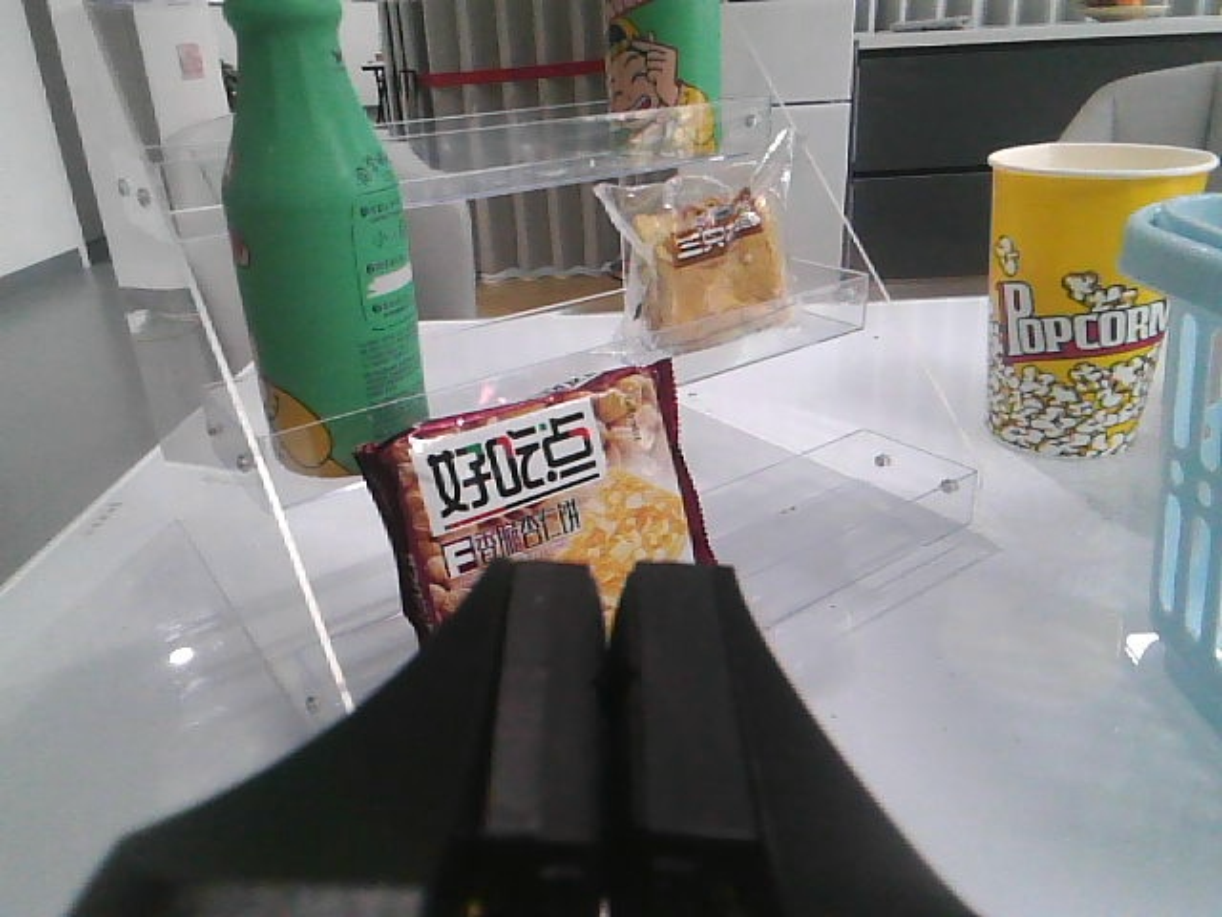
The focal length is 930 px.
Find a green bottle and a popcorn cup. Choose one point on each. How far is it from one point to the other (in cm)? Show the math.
Green bottle: pixel (316, 230), depth ~ 34.1 cm
Popcorn cup: pixel (1079, 295), depth ~ 53.6 cm
Offset in the image plane ~ 37.3 cm
Depth offset = 53.6 - 34.1 = 19.5 cm
Straight-line distance = sqrt(offset in the image plane**2 + depth offset**2) = sqrt(37.3**2 + 19.5**2) = 42.1 cm
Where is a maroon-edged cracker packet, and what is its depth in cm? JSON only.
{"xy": [545, 488], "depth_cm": 36.9}
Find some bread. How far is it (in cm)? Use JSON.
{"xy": [707, 258], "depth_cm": 46.7}
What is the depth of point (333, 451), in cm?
37.1
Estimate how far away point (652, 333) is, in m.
0.479
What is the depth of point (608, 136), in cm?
48.6
